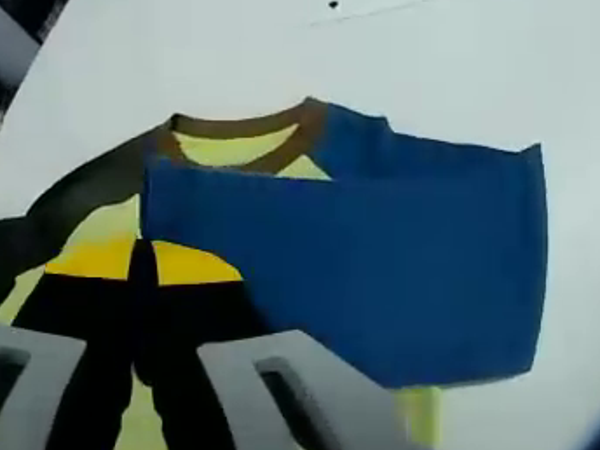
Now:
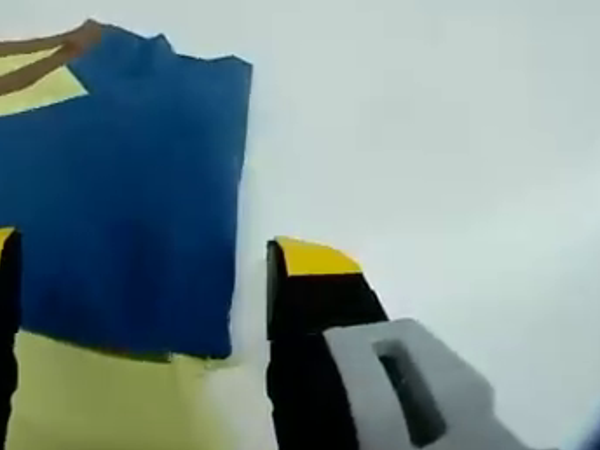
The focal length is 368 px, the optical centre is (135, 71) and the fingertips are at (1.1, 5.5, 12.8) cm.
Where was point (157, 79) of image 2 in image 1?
[410, 169]
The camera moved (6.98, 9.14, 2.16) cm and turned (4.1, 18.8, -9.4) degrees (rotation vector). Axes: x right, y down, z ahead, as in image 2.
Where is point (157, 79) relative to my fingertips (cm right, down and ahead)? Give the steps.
In image 1: (410, 169)
Lens distortion: too large to triangulate
Depth by eye ≈ 20.5 cm
Right of the camera = (x - centre x) * depth / focal length = (157 - 135) * 20.5 / 368 = 1.2 cm
Down from the camera = (y - centre y) * depth / focal length = (79 - 71) * 20.5 / 368 = 0.4 cm
From the fingertips = (right, down, depth) - fingertips = (1.2, 0.4, 20.5) - (1.1, 5.5, 12.8) = (0.1, -5.1, 7.7) cm
Would the fingertips close on that exact spot? no
